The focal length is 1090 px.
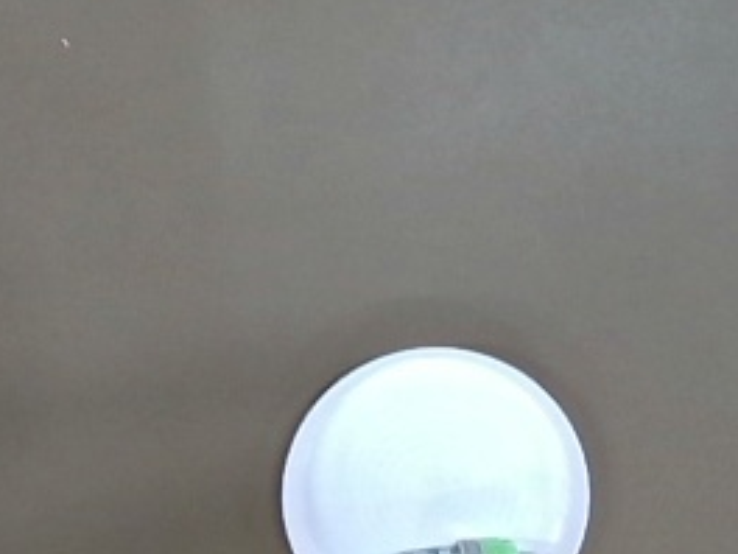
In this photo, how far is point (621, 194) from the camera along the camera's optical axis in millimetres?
649

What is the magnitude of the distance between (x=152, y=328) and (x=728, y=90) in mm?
370

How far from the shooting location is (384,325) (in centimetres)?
65.7

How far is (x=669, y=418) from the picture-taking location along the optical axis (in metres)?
0.658

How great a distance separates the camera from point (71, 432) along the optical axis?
2.180 feet

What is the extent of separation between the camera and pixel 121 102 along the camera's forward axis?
2.129ft

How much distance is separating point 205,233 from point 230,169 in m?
0.041

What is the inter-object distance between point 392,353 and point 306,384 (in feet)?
0.191

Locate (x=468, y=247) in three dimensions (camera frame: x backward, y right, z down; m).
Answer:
(-0.653, 0.059, -0.017)

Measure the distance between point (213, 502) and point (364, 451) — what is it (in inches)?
3.95

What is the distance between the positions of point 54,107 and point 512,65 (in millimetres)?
273

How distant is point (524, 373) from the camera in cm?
65.8

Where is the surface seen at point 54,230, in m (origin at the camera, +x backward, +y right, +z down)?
(-0.655, -0.191, -0.028)

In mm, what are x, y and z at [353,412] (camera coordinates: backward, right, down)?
(-654, -10, 83)

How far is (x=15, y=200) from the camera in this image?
654 mm

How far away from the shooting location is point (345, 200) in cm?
65.2

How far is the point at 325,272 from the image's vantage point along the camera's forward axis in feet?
2.149

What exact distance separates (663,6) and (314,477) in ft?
1.134
